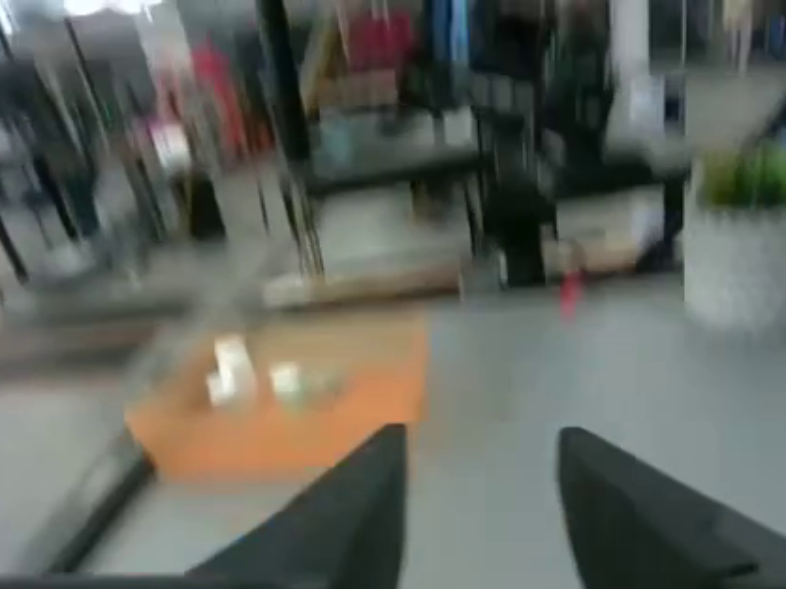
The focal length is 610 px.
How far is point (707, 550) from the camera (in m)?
0.063
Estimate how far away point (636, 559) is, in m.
0.075
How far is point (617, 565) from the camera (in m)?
0.080
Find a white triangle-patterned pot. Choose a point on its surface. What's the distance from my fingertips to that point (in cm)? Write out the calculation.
Where the fingertips would meet: pixel (486, 451), depth: about 11.0 cm
White triangle-patterned pot: pixel (753, 251), depth: about 54.7 cm
Forward = object depth - fingertip depth = 54.7 - 11.0 = 43.7 cm
Right of the fingertips: about 28.2 cm
Down from the fingertips: about -10.4 cm
Straight-line distance = sqrt(forward^2 + right^2 + down^2) = sqrt(43.7^2 + 28.2^2 + (-10.4)^2) = 53.0 cm
